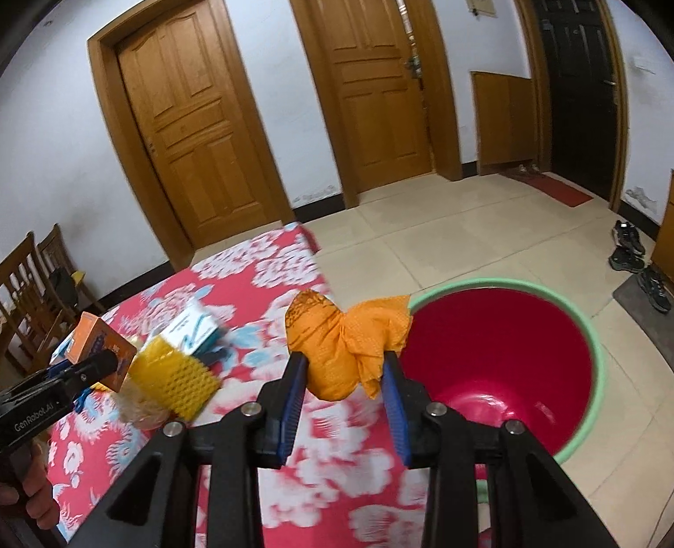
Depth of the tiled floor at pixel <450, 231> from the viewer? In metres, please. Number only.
1.348

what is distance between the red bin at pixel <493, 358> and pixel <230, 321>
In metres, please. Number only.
0.381

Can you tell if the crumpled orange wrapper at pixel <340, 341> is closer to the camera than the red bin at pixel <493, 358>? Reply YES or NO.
YES.

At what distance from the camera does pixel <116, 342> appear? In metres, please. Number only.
0.152

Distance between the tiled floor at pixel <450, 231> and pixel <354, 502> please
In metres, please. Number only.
1.409

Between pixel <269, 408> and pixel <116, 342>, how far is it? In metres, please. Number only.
0.171

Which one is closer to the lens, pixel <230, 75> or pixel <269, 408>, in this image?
pixel <269, 408>

